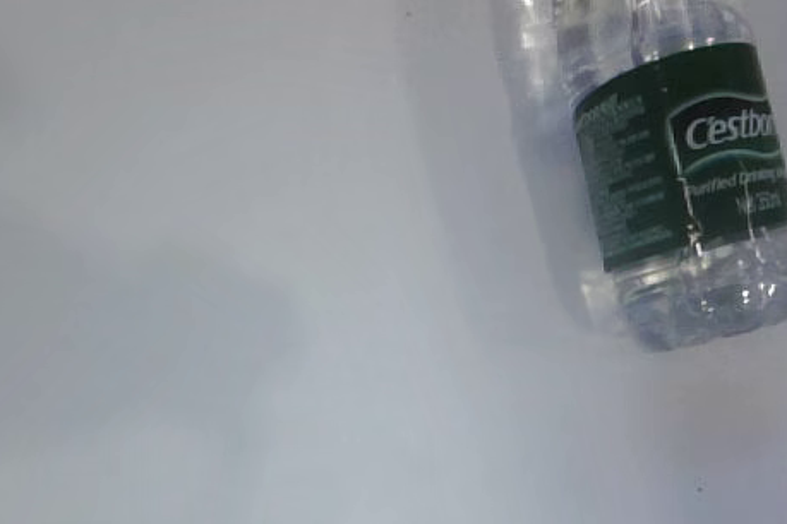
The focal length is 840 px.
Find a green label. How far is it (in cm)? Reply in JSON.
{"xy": [679, 146], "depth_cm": 24.2}
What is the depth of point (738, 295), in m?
0.247
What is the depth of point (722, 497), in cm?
30.6
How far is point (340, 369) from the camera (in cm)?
30.4
